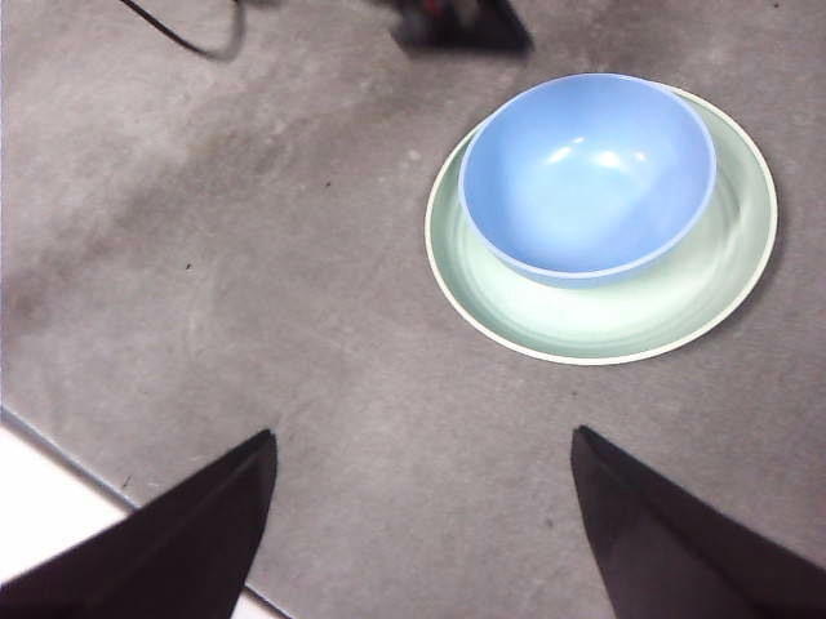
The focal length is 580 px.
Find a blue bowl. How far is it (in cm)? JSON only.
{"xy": [586, 177], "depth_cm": 38.1}
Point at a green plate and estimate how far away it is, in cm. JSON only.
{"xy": [643, 316], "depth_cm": 33.2}
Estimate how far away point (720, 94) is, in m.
0.389
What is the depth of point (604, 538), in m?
0.105
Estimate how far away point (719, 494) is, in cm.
29.0
